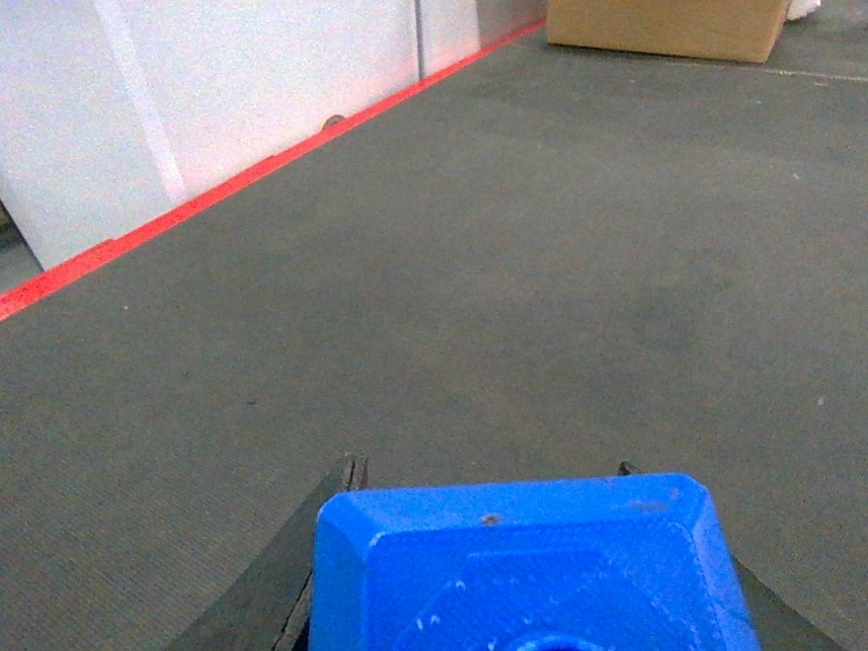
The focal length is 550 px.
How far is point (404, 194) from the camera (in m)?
0.673
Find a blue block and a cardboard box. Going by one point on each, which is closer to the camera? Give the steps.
Blue block: pixel (586, 563), depth ≈ 5.9 cm
Cardboard box: pixel (734, 30), depth ≈ 105.6 cm
Compare the depths: 5.9 < 105.6
Closer: blue block
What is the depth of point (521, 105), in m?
0.927
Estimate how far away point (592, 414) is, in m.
0.384
